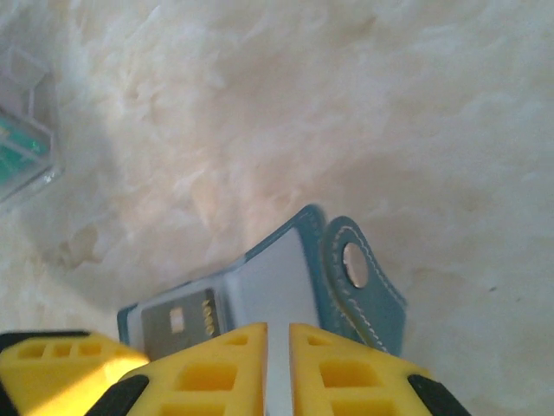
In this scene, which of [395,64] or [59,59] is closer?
[395,64]

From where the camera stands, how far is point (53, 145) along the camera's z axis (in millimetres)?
252

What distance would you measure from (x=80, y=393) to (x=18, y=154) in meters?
0.18

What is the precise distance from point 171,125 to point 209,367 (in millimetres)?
168

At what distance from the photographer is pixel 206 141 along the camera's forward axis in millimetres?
194

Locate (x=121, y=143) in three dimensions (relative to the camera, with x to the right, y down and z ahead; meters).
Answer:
(-0.103, -0.045, 0.225)

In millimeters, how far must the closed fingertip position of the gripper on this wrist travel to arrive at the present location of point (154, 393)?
41

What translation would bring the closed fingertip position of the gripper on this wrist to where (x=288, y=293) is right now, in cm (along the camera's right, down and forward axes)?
(0.4, 0.0, 5.2)

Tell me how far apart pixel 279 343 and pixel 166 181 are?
11.5 cm

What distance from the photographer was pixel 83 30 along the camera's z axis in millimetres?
262

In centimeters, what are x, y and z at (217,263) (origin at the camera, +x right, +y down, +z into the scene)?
(-3.1, 2.7, 17.9)

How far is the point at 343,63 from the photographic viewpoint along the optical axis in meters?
0.16

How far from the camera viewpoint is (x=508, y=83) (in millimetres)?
131

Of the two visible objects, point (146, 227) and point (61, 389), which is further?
point (146, 227)

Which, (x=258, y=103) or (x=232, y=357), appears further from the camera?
(x=258, y=103)

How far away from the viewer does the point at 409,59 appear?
0.492ft

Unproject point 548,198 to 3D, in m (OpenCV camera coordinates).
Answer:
(0.098, -0.005, 0.121)

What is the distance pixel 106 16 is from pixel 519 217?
293 millimetres

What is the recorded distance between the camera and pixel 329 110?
0.535 ft

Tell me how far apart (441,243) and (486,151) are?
0.04 m

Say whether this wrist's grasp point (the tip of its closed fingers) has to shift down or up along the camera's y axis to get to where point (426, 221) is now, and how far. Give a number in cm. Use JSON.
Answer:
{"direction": "up", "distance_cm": 3.1}

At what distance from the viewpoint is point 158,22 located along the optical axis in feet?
0.74

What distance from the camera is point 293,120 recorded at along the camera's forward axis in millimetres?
171

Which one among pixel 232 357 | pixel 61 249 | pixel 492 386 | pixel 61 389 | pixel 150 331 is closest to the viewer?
pixel 232 357

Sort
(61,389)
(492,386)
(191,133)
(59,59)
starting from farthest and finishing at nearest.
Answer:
(59,59) → (191,133) → (61,389) → (492,386)

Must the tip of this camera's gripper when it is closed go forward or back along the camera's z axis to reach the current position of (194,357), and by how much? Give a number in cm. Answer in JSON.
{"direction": "back", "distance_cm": 2.2}

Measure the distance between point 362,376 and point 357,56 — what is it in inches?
5.58
